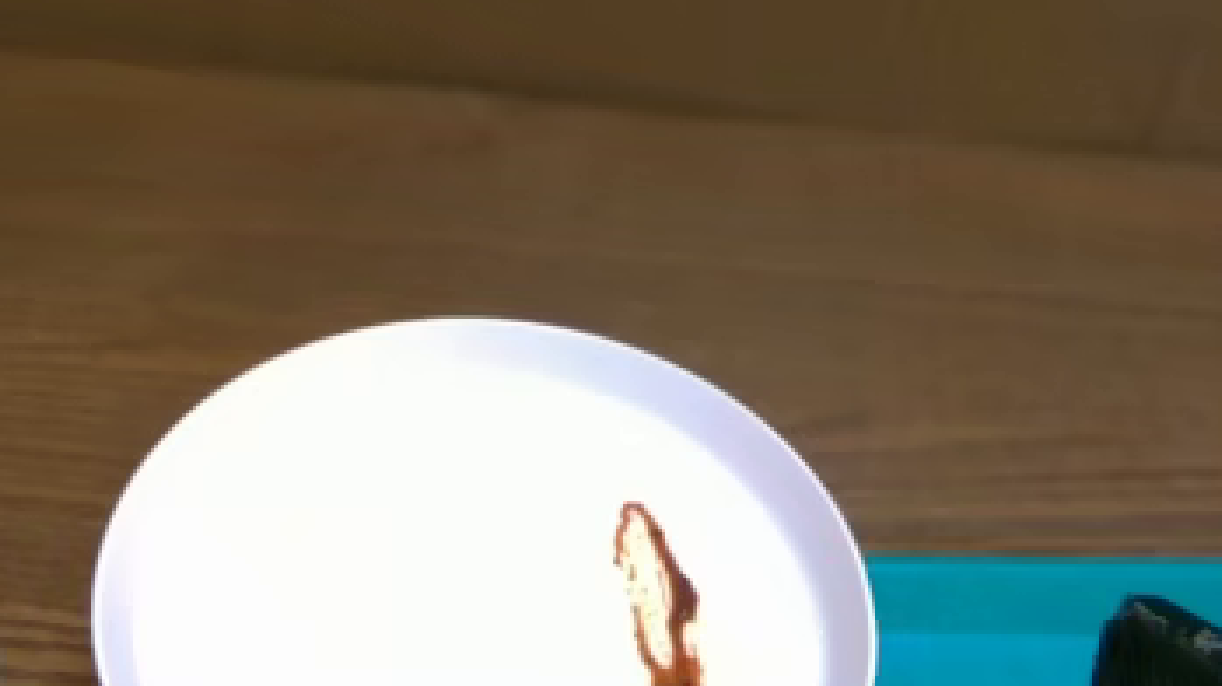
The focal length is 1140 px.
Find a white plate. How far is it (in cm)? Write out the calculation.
Position in the image: (372, 666)
Edge pixels: (96, 595), (870, 595)
Span in the image = 870 − 96 = 774 px
True span ≈ 18.7 cm
Depth = focal length × true span / span in the image = 1140 × 18.7 / 774 = 27.5 cm
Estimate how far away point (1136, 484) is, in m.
0.382
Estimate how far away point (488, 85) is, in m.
0.638
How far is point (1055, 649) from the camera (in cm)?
31.4
